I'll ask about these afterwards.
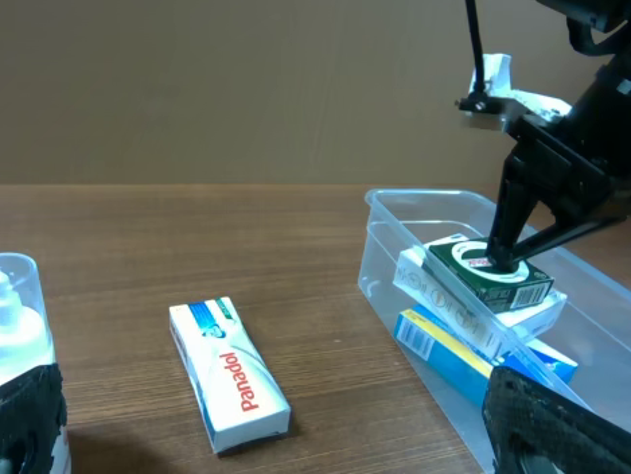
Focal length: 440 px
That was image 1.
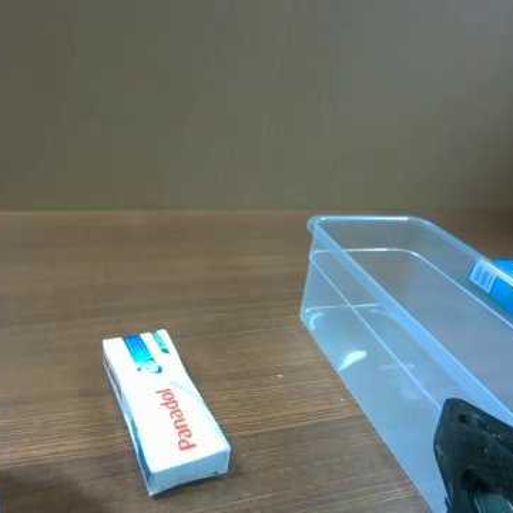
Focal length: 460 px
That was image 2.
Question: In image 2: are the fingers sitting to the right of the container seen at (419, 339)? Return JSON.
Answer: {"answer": false}

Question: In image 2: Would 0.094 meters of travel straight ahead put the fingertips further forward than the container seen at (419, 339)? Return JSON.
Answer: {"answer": false}

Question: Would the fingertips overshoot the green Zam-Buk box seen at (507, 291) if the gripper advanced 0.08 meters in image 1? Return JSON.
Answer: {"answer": false}

